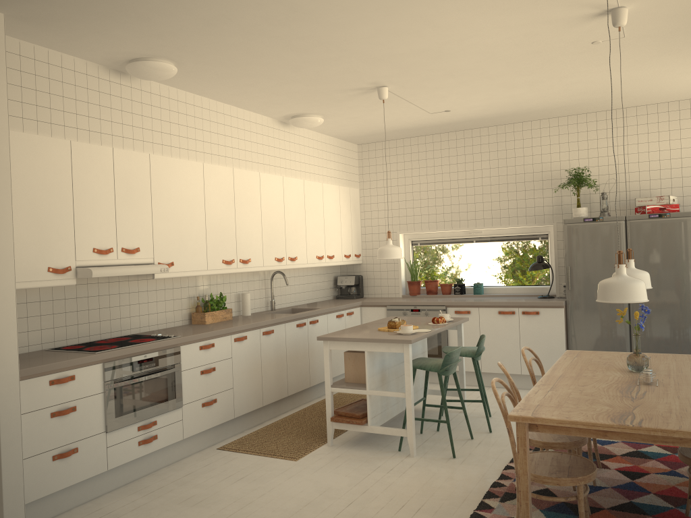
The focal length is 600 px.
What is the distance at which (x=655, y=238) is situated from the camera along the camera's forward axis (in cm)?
565

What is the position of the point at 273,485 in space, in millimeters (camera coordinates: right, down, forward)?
(-472, 1517, 3933)

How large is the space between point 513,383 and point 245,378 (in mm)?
2566

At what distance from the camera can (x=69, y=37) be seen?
3.67 metres

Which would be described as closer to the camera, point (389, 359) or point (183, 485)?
point (183, 485)

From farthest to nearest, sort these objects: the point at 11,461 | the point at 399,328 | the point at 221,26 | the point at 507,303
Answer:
the point at 507,303
the point at 399,328
the point at 221,26
the point at 11,461

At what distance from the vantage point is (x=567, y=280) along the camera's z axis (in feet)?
19.8

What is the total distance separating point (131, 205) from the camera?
439 cm

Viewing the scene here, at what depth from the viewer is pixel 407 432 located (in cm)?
436

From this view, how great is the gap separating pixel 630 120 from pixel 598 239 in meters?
1.37

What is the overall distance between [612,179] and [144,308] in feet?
15.8

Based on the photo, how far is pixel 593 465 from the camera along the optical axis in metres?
2.92

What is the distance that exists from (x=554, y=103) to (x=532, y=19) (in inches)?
94.3

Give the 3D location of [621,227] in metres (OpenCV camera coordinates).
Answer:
(2.68, -0.26, 5.79)

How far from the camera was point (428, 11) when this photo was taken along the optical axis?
3.51 m

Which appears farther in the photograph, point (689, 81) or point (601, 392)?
point (689, 81)

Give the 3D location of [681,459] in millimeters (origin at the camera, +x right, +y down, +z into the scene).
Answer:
(1695, 1034, 3016)

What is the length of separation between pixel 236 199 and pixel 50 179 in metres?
1.88

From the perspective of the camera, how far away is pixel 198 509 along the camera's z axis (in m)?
3.60

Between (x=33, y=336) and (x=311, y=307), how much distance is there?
301cm

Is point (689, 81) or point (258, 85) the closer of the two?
point (258, 85)

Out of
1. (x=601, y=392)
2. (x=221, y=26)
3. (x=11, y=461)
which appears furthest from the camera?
(x=221, y=26)

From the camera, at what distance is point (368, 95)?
17.4ft
